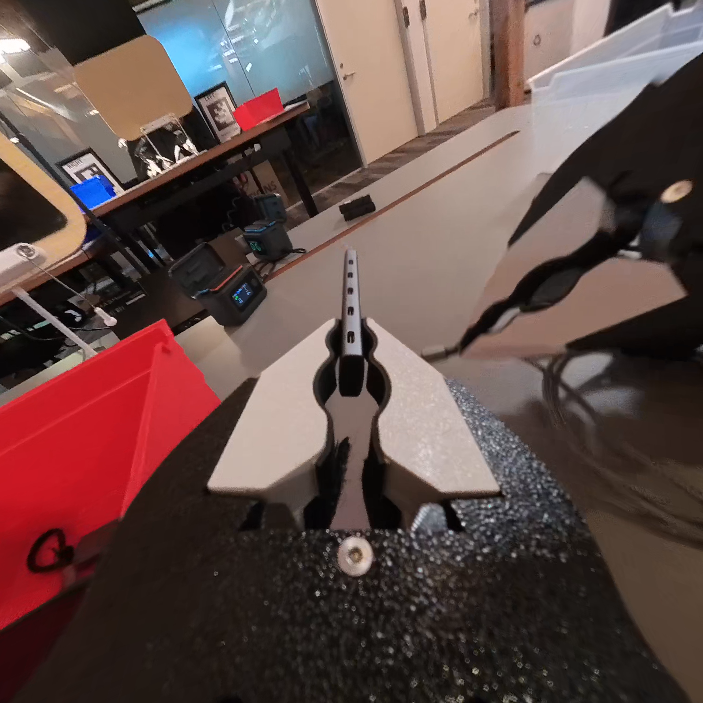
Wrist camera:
Input: Tell me the distance from the viewpoint to the red bin near (84,437). I need it in mm. Reply in plain English.
Output: The z-distance from the camera to the red bin near (84,437) is 218 millimetres.
Input: Tell me the distance from the viewpoint to the surface at (202,364). I need it in mm. Reply in plain English.
Output: The z-distance from the camera to the surface at (202,364) is 351 millimetres.
Input: Tell me the distance from the viewpoint to the beige table near (418,235). I need it in mm. Reply in plain English.
Output: The z-distance from the camera to the beige table near (418,235) is 391 millimetres.
Input: Tell me the distance from the viewpoint to the slim grey hub near (350,289). I need it in mm. Reply in plain English.
Output: The z-distance from the camera to the slim grey hub near (350,289) is 152 millimetres.
Input: Tell me the distance from the viewpoint to the plug near (437,350). I need it in mm. Reply in plain English.
Output: The z-distance from the camera to the plug near (437,350) is 236 millimetres.
Input: Tell me the distance from the viewpoint to the surface at (16,220). I need it in mm. Reply in plain English.
Output: The z-distance from the camera to the surface at (16,220) is 281 millimetres.
Input: The surface at (208,125) and the surface at (160,61): which of them is farther from the lens? Reply in plain English.
Output: For the surface at (208,125) versus the surface at (160,61), the deeper object is the surface at (208,125).
